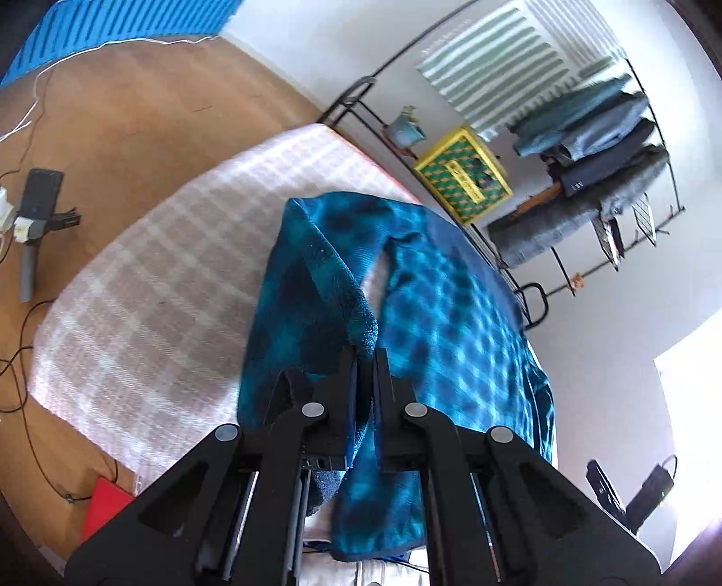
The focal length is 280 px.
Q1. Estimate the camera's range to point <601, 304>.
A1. Approximately 1.335 meters

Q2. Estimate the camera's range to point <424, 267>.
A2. Approximately 0.438 meters

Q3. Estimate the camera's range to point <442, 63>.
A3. Approximately 0.815 meters

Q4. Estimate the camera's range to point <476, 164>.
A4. Approximately 0.982 meters

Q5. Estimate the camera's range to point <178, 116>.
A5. Approximately 0.690 meters

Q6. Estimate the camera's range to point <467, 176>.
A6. Approximately 1.026 meters

